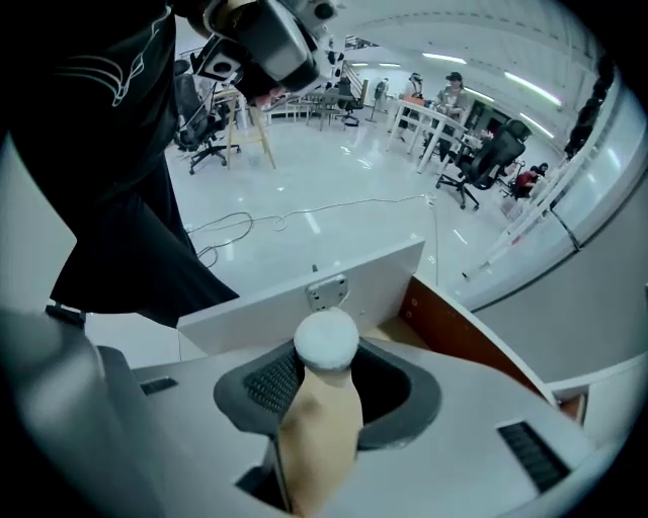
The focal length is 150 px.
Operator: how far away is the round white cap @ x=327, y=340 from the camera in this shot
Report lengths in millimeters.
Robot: 86 mm.
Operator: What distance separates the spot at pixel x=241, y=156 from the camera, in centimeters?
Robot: Looks like 134.2 cm.
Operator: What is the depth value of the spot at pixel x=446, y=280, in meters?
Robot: Maybe 0.873 m.
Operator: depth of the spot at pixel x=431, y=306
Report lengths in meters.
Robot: That's 0.198 m.
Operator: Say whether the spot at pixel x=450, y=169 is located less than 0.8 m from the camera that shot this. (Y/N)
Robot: N
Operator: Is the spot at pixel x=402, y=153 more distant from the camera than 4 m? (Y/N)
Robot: N
